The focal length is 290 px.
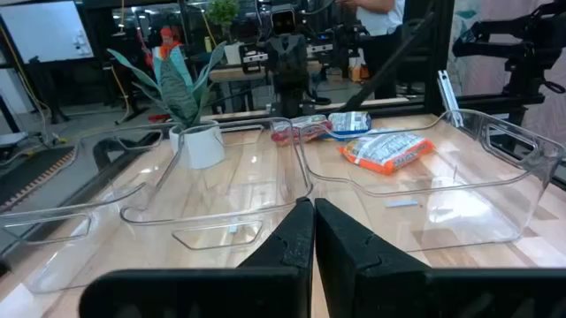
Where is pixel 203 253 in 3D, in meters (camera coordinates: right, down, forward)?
(-0.101, 0.114, 0.351)

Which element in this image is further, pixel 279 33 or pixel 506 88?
pixel 506 88

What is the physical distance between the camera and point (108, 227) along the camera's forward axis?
0.436m

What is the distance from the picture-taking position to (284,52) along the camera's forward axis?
55.1cm

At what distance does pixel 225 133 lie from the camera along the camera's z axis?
2.521 feet

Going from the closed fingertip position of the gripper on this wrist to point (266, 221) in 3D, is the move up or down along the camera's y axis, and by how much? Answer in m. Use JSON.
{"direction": "down", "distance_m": 0.065}

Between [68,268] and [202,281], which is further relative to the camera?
[68,268]

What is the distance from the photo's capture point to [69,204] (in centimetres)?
46.2

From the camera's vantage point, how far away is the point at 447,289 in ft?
0.115

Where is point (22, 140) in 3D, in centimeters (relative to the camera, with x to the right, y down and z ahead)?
(-316.3, -24.9, 339.9)

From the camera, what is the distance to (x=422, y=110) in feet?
2.501

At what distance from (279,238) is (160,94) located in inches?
21.25

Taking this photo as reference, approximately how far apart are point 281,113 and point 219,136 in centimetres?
21.5

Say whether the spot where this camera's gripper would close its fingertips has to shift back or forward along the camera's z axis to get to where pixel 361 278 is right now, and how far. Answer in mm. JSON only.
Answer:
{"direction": "back", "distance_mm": 52}

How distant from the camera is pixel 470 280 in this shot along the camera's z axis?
0.114 ft

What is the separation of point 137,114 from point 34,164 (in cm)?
174.4

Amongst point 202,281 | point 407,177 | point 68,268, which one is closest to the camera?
point 202,281

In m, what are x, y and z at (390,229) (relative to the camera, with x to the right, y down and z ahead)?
(0.133, 0.086, 0.364)

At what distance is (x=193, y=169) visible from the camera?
581mm

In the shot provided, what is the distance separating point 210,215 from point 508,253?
0.376 metres

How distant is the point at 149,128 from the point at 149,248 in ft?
1.532

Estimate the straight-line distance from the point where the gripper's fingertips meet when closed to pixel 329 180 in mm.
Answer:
389

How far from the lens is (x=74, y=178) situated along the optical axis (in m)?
0.537

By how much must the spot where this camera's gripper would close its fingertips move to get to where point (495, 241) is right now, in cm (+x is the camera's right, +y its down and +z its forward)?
(23.6, 7.5, 22.2)

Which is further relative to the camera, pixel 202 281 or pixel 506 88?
pixel 506 88

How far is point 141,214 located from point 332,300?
1.466 feet

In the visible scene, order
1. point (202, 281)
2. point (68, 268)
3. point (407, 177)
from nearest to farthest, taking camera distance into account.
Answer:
point (202, 281)
point (68, 268)
point (407, 177)
